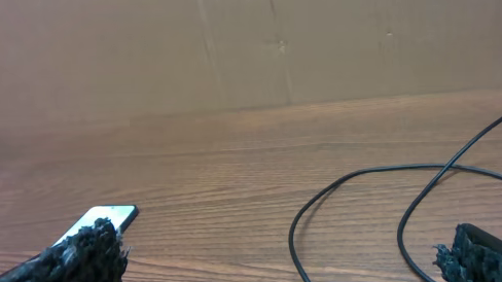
Input: How far laterally do the gripper fingers have to travel to be aligned with the phone at (121, 214) (cm)? Tell me briefly.
Output: Just about 21.6 centimeters to the left.
